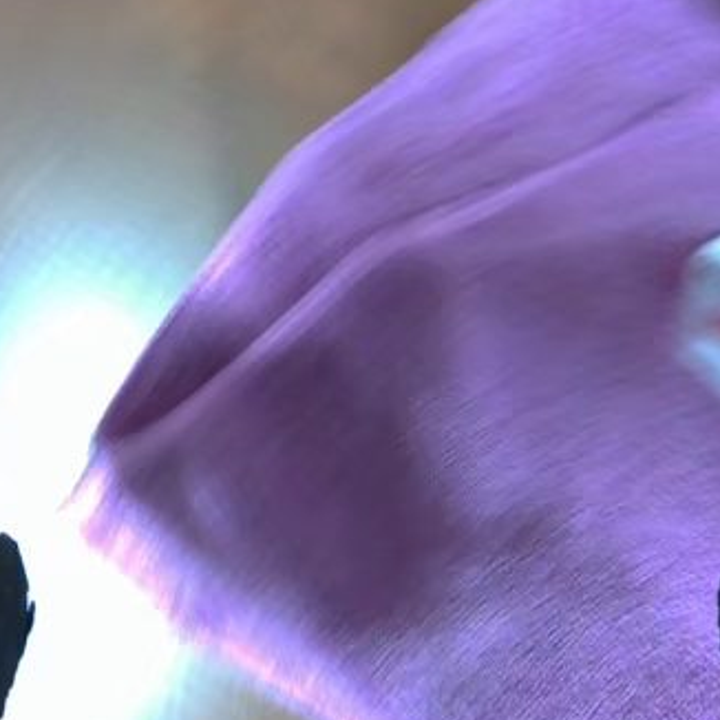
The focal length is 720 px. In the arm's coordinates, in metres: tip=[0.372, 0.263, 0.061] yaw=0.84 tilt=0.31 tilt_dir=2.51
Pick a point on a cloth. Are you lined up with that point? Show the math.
Cloth: at (427, 489)
Spot straight below the gripper: (373, 461)
Offset right in the picture ≈ 0.012 m
Offset up in the picture ≈ -0.006 m
Picture right, in the arm's axes = (cos(yaw), sin(yaw)) = (cos(0.84), sin(0.84)) = (0.667, 0.745)
Picture up, in the arm's axes = (-sin(yaw), cos(yaw)) = (-0.745, 0.667)
Move = offset right × picture right + offset up × picture up = 0.012 × (0.667, 0.745) + (-0.006) × (-0.745, 0.667) = (0.012, 0.005) m
Goal = tip + move = (0.372, 0.263) + (0.012, 0.005) = (0.384, 0.268) m
Length of the move = √(0.012² + 0.005²) = 0.013 m
Lined up (within 0.02 m)? 0.013 < 0.02, so yes
